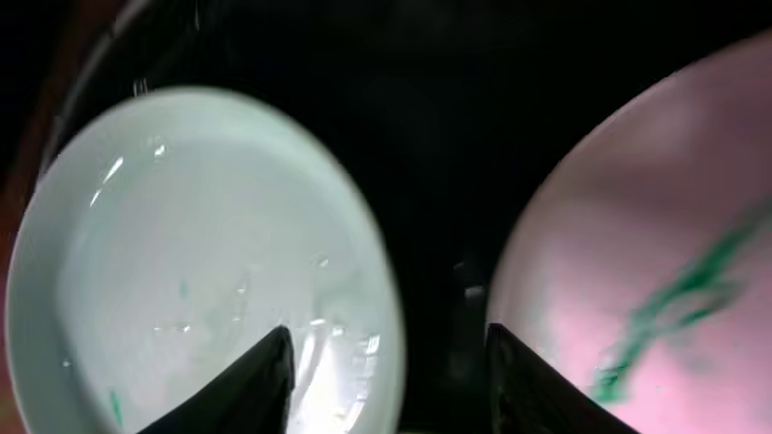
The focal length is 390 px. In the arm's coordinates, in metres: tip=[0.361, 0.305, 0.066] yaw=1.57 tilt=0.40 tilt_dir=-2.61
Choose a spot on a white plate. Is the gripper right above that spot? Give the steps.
White plate: at (199, 240)
Where the gripper would land: (417, 287)
Error right in the picture ≈ -0.100 m
Error up in the picture ≈ 0.016 m
Picture right, in the arm's axes = (cos(yaw), sin(yaw)) = (cos(1.57), sin(1.57)) = (0.001, 1.000)
Picture up, in the arm's axes = (-sin(yaw), cos(yaw)) = (-1.000, 0.001)
Move = error right * picture right + error up * picture up = -0.100 * (0.001, 1.000) + 0.016 * (-1.000, 0.001) = (-0.016, -0.100) m
Goal = tip + move = (0.361, 0.305) + (-0.016, -0.100) = (0.345, 0.205) m
Length of the move = sqrt((-0.016)^2 + (-0.100)^2) = 0.101 m
Lined up (within 0.02 m)? 0.101 >= 0.02, so no
